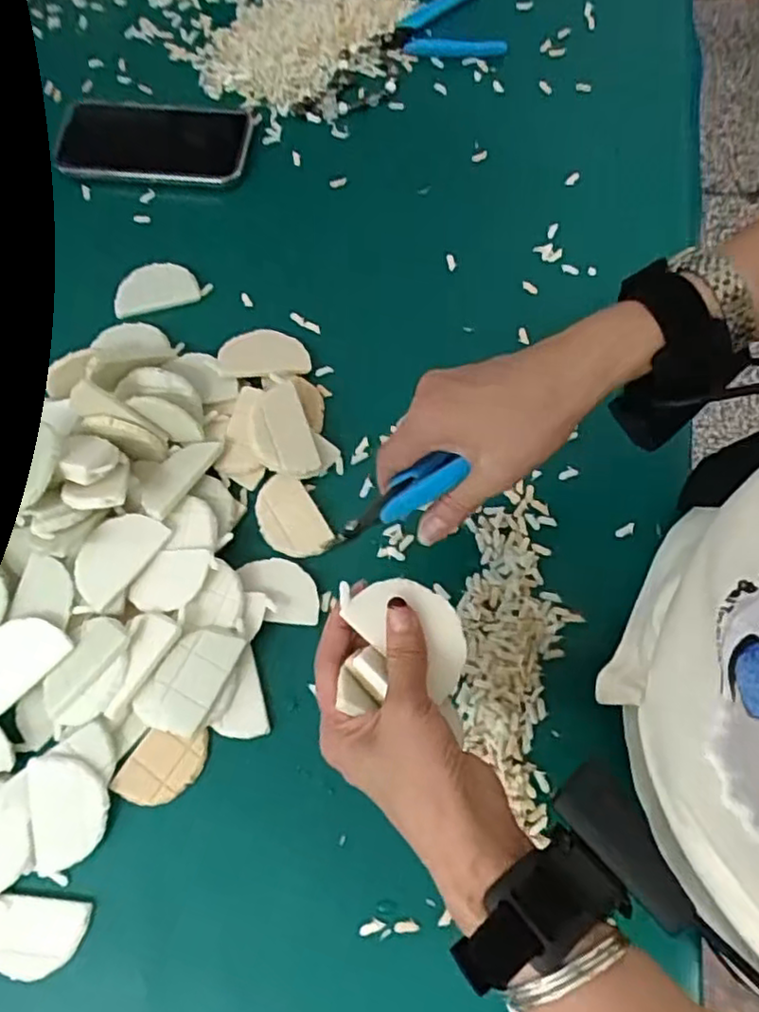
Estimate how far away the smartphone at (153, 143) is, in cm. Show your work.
Opposite edges: (57, 138), (248, 150)
Physical size across the line of sight ≈ 16.7 cm
Size in the image = √((248 - 57)² + (150 - 138)²) = 191 px
Focal length ≈ 670 px
Distance from the camera = focal length × physical size / size in the image = 670 × 16.7 / 191 = 58.6 cm
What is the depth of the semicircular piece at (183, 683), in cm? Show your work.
Opposite edges: (213, 628), (160, 731)
Physical size across the line of sight ≈ 7.4 cm
Size in the image = √((213 - 160)² + (731 - 628)²) = 116 px
Distance from the camera = focal length × physical size / size in the image = 670 × 7.4 / 116 = 42.7 cm
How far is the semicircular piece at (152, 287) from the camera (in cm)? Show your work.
Opposite edges: (113, 302), (198, 283)
Physical size across the line of sight ≈ 7.2 cm
Size in the image = √((198 - 113)² + (302 - 283)²) = 87 px
Distance from the camera = focal length × physical size / size in the image = 670 × 7.2 / 87 = 55.4 cm
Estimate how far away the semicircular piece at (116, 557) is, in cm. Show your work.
Opposite edges: (159, 521), (86, 605)
Physical size across the line of sight ≈ 7.6 cm
Size in the image = √((159 - 86)² + (605 - 521)²) = 111 px
Distance from the camera = focal length × physical size / size in the image = 670 × 7.6 / 111 = 45.9 cm
